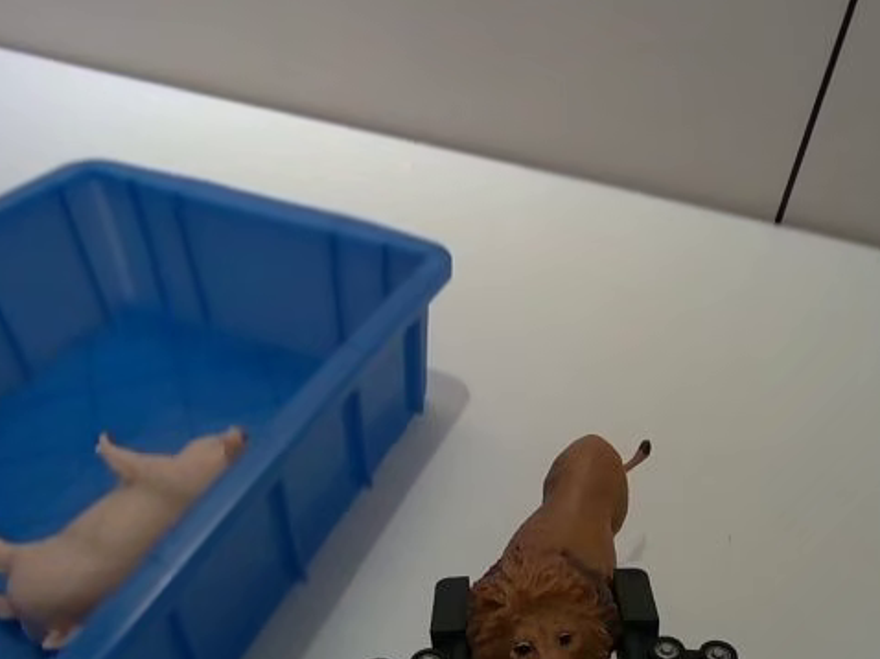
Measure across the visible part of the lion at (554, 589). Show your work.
True size ≈ 2.9 cm
Endpoints: (482, 577), (612, 599)
Apparent size = √((612 - 482)² + (599 - 577)²) = 132 px
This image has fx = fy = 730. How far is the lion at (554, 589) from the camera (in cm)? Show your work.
Distance = focal length × true size / apparent size = 730 × 2.9 / 132 = 16.0 cm
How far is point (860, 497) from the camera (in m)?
0.299
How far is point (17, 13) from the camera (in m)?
0.580
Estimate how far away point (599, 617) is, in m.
0.157
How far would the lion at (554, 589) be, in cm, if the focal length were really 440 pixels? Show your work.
Distance = focal length × true size / apparent size = 440 × 2.9 / 132 = 9.7 cm
